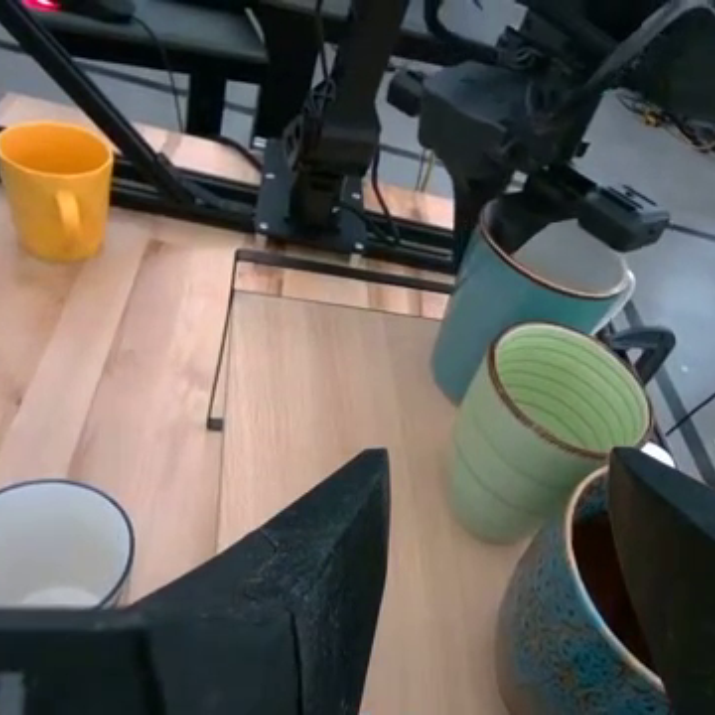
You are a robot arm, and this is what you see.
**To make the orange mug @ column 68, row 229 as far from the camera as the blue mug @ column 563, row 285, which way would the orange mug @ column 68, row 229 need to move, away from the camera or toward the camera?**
toward the camera

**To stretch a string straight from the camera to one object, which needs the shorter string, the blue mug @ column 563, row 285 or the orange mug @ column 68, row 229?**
the blue mug

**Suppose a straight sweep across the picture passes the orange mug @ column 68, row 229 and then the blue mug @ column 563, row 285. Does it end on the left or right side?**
right

